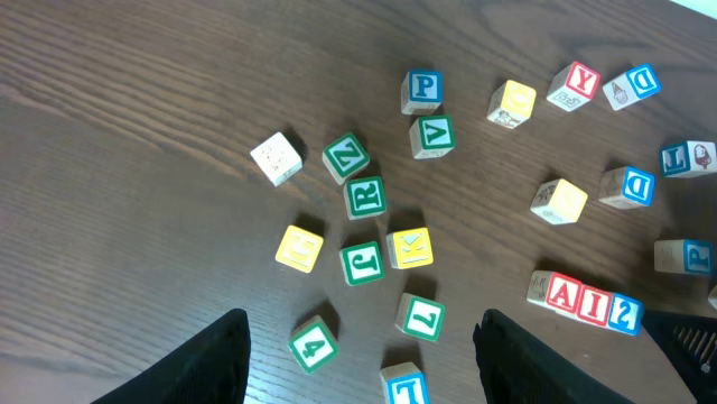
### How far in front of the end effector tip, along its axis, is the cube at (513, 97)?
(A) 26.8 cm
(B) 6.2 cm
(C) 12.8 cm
(A)

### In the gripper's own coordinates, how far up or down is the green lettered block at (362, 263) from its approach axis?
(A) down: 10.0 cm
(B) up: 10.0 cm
(A)

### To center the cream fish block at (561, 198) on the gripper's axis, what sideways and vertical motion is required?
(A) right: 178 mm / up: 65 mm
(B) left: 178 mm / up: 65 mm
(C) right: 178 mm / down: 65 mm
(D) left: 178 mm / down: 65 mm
(C)

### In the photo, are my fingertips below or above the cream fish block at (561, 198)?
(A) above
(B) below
(B)

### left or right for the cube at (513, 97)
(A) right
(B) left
(A)

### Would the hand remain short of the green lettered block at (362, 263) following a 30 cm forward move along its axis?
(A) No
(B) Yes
(A)

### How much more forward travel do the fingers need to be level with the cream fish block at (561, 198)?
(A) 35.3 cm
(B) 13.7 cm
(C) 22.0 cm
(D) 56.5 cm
(C)

